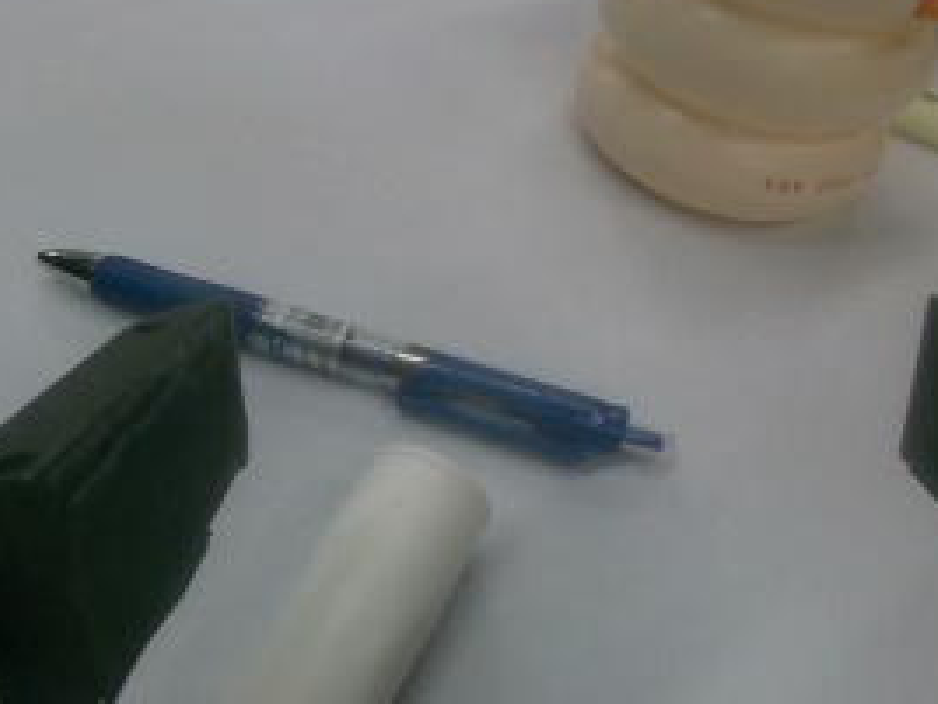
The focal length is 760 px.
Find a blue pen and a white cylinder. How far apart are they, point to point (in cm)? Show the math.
Blue pen: at (565, 425), depth ~ 16.4 cm
White cylinder: at (337, 653), depth ~ 11.3 cm
Offset across the image ~ 4.6 cm
Depth offset = 16.4 - 11.3 = 5.1 cm
Straight-line distance = sqrt(offset across the image**2 + depth offset**2) = sqrt(4.6**2 + 5.1**2) = 6.9 cm
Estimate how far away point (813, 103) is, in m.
0.199
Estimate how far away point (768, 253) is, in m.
0.230
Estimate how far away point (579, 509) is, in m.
0.159
